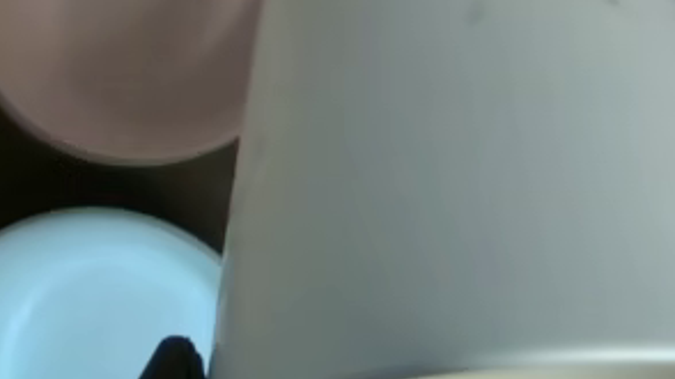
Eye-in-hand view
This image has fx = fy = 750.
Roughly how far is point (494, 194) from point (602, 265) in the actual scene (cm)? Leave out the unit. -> 1.1
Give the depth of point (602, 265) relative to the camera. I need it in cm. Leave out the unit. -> 6.8
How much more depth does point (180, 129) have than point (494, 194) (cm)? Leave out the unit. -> 16.7
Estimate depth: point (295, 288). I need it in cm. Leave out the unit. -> 7.6
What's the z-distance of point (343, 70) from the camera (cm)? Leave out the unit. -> 8.9
